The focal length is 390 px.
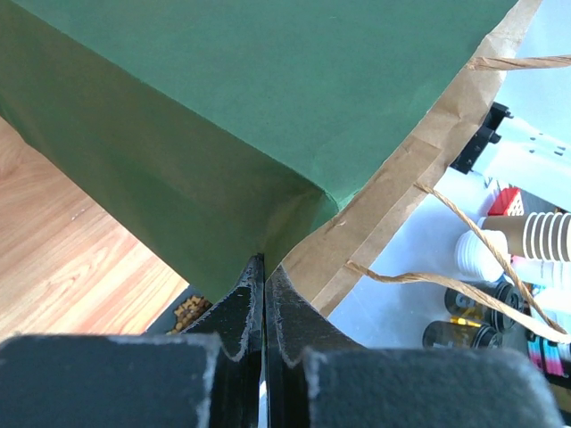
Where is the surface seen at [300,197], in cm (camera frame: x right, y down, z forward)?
(0.4, -0.5, 11.0)

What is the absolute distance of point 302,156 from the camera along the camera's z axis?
0.11 meters

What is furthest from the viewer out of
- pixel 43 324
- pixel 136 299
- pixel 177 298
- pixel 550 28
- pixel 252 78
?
pixel 550 28

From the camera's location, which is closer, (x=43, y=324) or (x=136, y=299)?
(x=43, y=324)

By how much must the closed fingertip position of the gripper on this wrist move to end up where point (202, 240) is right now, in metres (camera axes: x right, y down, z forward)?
(-0.027, -0.008, 0.013)

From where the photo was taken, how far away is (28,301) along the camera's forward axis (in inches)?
11.10

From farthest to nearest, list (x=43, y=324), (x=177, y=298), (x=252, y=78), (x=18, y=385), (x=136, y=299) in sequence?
(x=177, y=298), (x=136, y=299), (x=43, y=324), (x=252, y=78), (x=18, y=385)

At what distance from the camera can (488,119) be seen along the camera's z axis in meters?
0.46

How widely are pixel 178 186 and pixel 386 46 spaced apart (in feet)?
0.29

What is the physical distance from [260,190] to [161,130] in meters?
0.04

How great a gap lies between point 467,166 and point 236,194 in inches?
16.39

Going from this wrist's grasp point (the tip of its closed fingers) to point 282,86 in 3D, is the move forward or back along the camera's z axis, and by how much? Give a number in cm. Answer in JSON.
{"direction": "back", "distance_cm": 3.0}

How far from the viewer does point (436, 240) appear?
0.69 metres

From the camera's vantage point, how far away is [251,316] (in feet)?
0.28

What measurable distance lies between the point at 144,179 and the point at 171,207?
17 mm

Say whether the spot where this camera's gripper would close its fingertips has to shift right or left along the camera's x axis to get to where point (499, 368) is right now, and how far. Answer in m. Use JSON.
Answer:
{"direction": "right", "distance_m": 0.026}

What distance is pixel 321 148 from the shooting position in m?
0.11

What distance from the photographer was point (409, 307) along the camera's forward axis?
64.0cm

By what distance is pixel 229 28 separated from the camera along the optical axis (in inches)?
5.07

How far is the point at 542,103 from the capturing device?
0.72m

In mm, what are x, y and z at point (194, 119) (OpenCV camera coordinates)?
(-28, -29, 118)

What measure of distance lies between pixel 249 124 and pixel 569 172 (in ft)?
1.43

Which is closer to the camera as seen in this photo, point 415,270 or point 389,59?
point 389,59

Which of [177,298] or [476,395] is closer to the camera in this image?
[476,395]

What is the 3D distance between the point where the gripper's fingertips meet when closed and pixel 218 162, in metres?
0.04

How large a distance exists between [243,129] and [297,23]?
0.154 feet

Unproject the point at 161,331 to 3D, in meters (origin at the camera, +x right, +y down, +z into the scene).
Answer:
(-0.122, 0.115, 0.372)
